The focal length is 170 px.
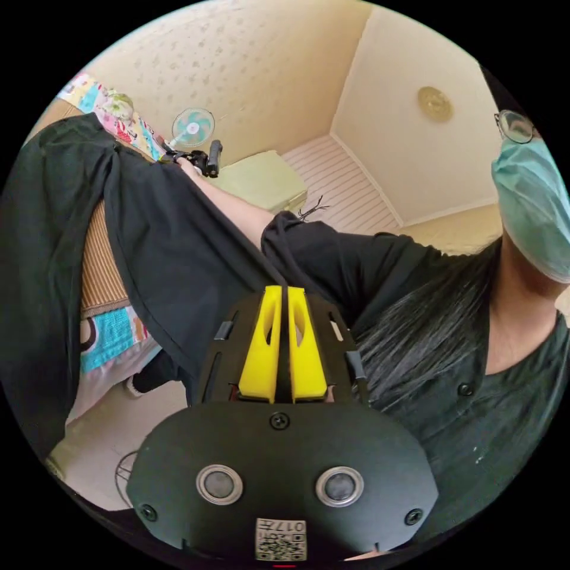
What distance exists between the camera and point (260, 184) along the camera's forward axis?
6.417ft

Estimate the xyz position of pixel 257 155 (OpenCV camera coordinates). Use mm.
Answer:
(-418, -1920, 1894)

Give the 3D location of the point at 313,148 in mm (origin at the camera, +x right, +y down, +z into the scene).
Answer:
(451, -2444, 2248)

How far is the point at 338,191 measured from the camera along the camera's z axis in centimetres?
241.0

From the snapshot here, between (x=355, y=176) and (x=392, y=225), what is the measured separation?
112.9 cm

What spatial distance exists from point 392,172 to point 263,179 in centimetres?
202.4

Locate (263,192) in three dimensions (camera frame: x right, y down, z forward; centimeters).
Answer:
(-30.3, -129.6, 198.2)

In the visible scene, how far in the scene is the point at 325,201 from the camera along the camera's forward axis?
2411mm

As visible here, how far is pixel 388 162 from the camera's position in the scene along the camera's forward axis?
6.078 ft

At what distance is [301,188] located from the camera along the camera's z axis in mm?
2074

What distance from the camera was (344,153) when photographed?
2.316 m

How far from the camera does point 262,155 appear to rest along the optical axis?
191.0 centimetres

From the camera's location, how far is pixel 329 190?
2.394 metres

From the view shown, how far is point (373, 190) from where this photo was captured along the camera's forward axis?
8.113ft
